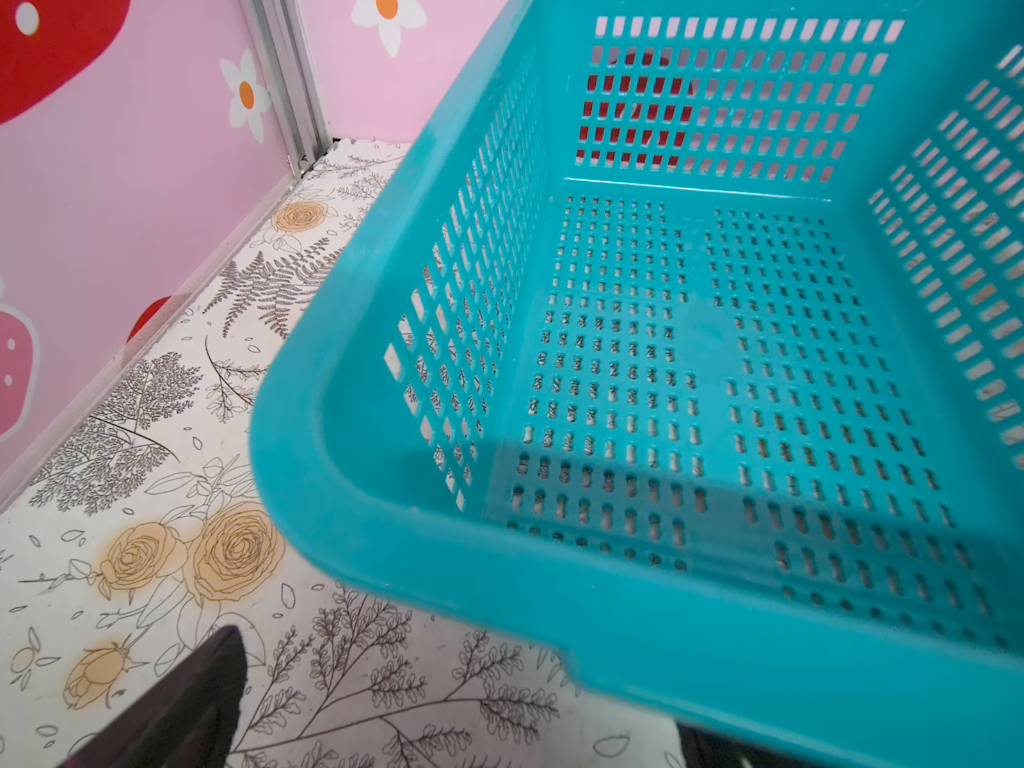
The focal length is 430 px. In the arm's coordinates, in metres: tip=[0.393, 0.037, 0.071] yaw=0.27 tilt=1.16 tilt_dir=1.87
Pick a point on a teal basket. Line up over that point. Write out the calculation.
Teal basket: at (674, 401)
Where the gripper would land: (467, 696)
Gap right in the image: about 0.099 m
Gap up in the image: about 0.106 m
Image right, in the arm's axes = (cos(yaw), sin(yaw)) = (cos(0.27), sin(0.27)) = (0.964, 0.267)
Image up, in the arm's axes = (-sin(yaw), cos(yaw)) = (-0.267, 0.964)
Move = gap right * image right + gap up * image up = 0.099 * (0.964, 0.267) + 0.106 * (-0.267, 0.964) = (0.067, 0.129) m
New position = tip + move = (0.393, 0.037) + (0.067, 0.129) = (0.460, 0.166) m
Length of the move = sqrt(0.067^2 + 0.129^2) = 0.145 m
Already lined up (within 0.02 m)? 0.145 >= 0.02, so no
